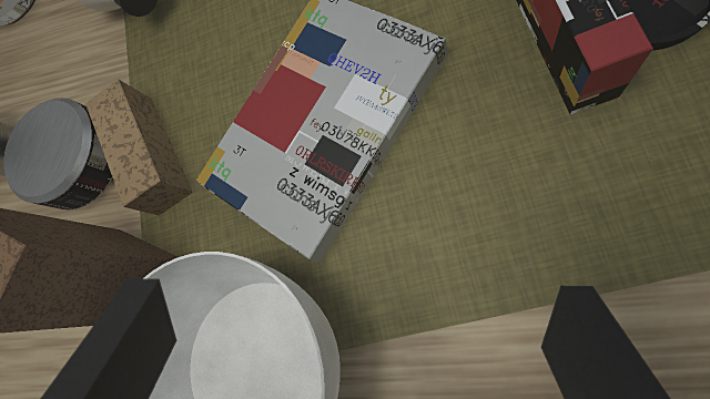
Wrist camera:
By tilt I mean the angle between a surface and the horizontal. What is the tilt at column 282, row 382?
0 degrees.

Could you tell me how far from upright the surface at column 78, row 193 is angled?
0 degrees.

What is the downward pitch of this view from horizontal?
70 degrees.

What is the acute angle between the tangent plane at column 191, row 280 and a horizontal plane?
78 degrees.

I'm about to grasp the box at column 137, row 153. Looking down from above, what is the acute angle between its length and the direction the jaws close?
59 degrees.

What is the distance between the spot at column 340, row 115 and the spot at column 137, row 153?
14 cm.

